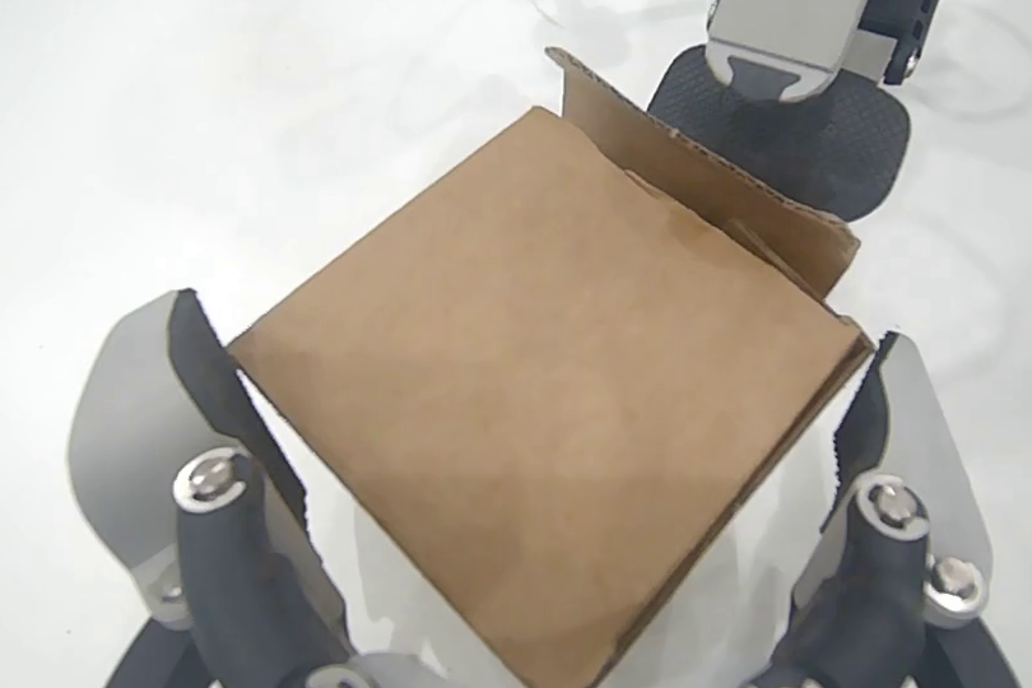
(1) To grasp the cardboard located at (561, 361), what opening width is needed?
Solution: Best guess: 9.2 centimetres.
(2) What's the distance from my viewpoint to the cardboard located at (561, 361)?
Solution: I'd estimate 10.5 centimetres.
